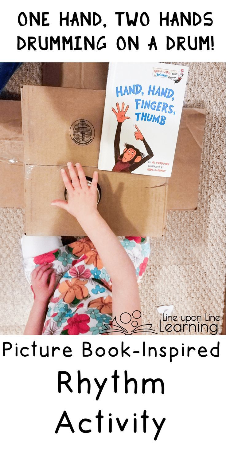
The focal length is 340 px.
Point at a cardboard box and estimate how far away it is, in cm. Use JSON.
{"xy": [61, 148], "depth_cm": 70.5}
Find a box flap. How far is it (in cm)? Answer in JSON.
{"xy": [113, 204], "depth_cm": 75.1}
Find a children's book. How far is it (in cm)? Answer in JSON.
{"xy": [142, 118], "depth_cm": 71.0}
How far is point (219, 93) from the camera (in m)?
0.96
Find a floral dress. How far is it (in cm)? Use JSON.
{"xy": [84, 286], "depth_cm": 84.2}
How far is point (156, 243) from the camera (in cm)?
103.7
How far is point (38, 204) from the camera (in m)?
0.73
